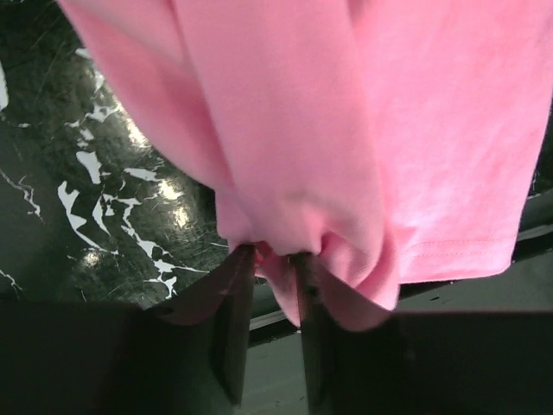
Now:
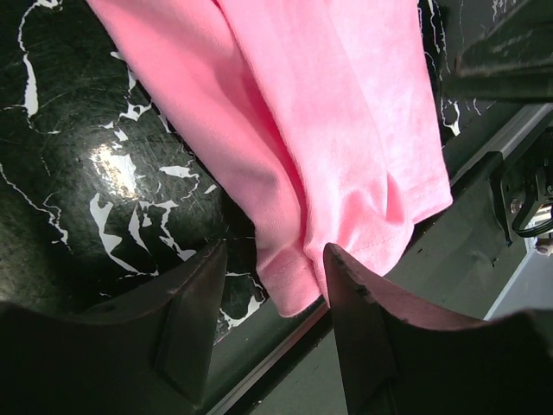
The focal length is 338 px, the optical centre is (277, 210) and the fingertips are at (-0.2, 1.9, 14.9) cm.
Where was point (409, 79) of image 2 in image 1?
[507, 106]
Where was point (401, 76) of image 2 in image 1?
[493, 100]
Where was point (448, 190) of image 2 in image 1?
[503, 257]
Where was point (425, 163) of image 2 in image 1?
[483, 218]
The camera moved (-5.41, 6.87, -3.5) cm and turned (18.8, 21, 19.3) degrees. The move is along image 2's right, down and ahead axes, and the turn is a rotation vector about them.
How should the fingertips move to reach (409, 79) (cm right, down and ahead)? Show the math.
Same point in image 1: (507, 106)
Lens distortion: small
Corrected for the turn = (507, 106) rotated by (-18.8, -21, -19.3) degrees = (330, 188)
Shift in y = 188 - 79 = 109 px
Pixels from centre = 188 - 210 = -22 px
Depth = (focal length * move down - pixels from centre * move ahead) / shift = (338 * 6.87 - (-22) * (-3.5)) / 109 = (2322.06 - 77) / 109 = 2245.06 / 109 = 20.6 cm
Right of the camera = (x - centre x) * depth / focal length = (409 - 277) * 20.6 / 338 = 8.0 cm
Down from the camera = (y - centre y) * depth / focal length = (79 - 210) * 20.6 / 338 = -8.0 cm
Offset = (right, down, depth) - fingertips = (8.0, -8.0, 20.6) - (-0.2, 1.9, 14.9) = (8.2, -9.9, 5.7) cm
Between the fingers? no
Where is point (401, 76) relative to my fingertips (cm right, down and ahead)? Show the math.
Same point in image 1: (493, 100)
Lens distortion: small
Corrected for the turn = (493, 100) rotated by (-18.8, -21, -19.3) degrees = (318, 186)
Shift in y = 186 - 76 = 110 px
Pixels from centre = 186 - 210 = -24 px
Depth = (focal length * move down - pixels from centre * move ahead) / shift = (338 * 6.87 - (-24) * (-3.5)) / 110 = (2322.06 - 84) / 110 = 2238.06 / 110 = 20.3 cm
Right of the camera = (x - centre x) * depth / focal length = (401 - 277) * 20.3 / 338 = 7.4 cm
Down from the camera = (y - centre y) * depth / focal length = (76 - 210) * 20.3 / 338 = -8.0 cm
Offset = (right, down, depth) - fingertips = (7.4, -8.0, 20.3) - (-0.2, 1.9, 14.9) = (7.6, -9.9, 5.4) cm
Between the fingers? no
